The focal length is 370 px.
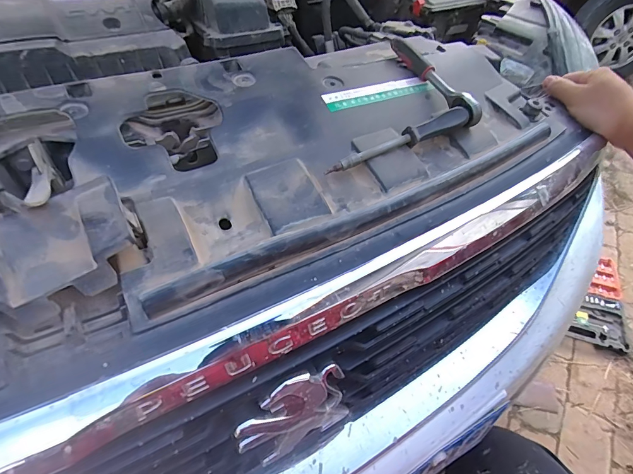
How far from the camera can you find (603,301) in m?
1.073

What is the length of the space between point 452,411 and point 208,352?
27.1 cm

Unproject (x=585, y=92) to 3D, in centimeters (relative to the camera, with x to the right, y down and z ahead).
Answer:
(32.4, -17.4, 42.2)

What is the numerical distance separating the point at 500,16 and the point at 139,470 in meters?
0.818

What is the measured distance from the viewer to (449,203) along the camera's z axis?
1.064 ft

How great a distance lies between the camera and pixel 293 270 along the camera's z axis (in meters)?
0.275

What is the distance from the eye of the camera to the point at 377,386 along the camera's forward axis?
351 mm

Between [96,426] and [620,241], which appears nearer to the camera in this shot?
[96,426]

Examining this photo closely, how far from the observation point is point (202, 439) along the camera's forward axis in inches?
10.27

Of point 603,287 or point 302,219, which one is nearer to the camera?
point 302,219

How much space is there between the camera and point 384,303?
293 millimetres

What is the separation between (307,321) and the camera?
260mm

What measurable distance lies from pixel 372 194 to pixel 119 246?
0.194m

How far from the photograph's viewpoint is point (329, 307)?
26.4 centimetres

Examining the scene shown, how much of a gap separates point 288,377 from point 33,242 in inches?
7.52

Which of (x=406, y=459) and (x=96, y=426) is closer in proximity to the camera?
(x=96, y=426)

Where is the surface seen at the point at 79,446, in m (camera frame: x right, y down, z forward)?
(-0.129, 0.115, 0.217)

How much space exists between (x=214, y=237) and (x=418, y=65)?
0.293 meters

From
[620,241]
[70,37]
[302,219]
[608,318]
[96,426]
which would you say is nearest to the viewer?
[96,426]

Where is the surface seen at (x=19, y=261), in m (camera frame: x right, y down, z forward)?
(-0.188, 0.016, 0.257)

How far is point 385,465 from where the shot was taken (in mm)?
349

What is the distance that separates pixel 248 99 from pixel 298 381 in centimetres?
25.5

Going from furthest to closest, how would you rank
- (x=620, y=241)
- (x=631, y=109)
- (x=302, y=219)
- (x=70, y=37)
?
1. (x=620, y=241)
2. (x=70, y=37)
3. (x=631, y=109)
4. (x=302, y=219)
